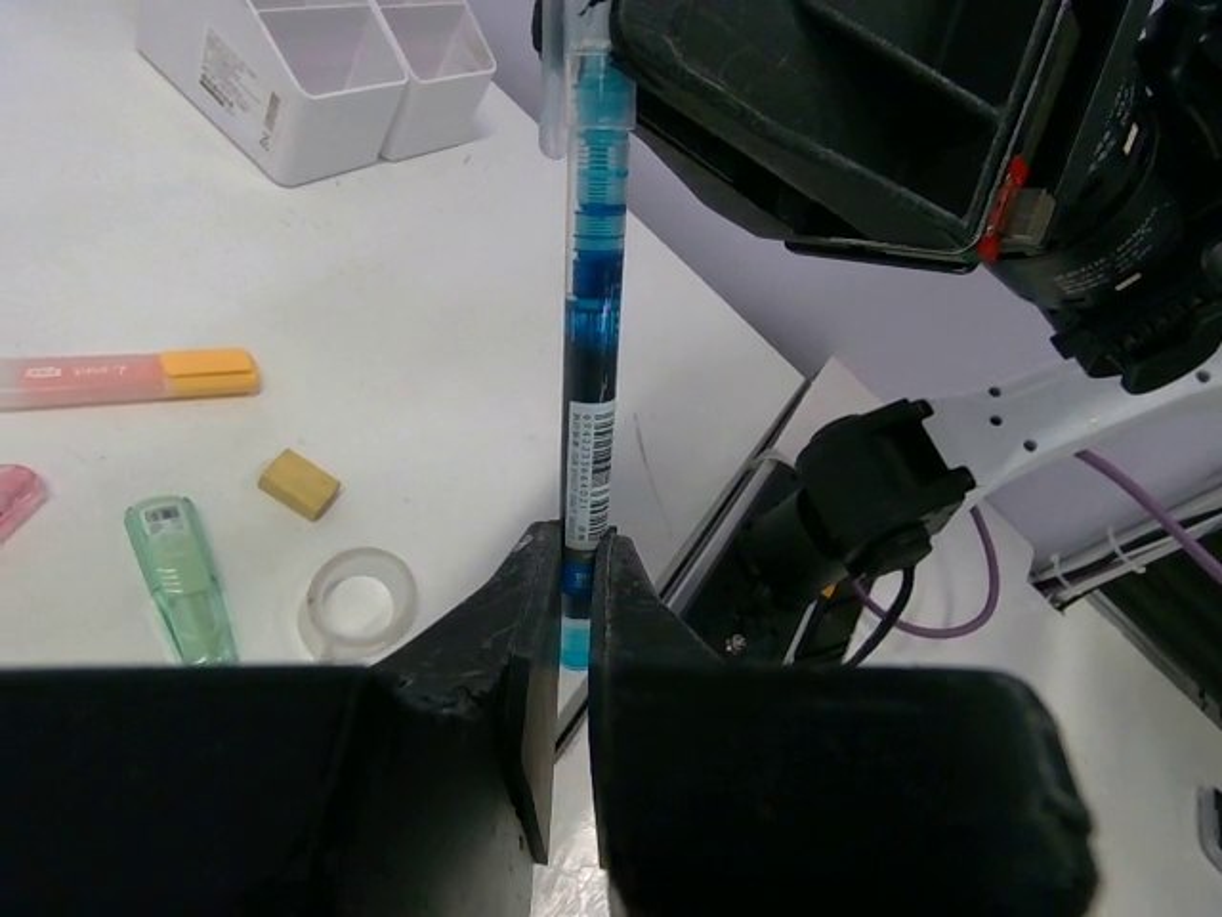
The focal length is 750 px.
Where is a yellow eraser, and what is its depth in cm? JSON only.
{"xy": [294, 482], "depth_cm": 36.4}
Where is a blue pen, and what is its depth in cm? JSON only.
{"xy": [587, 119], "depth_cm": 10.9}
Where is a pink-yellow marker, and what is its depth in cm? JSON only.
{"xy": [176, 373], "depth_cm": 36.0}
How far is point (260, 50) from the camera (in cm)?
43.0
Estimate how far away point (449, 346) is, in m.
0.48
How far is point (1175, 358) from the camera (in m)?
0.25
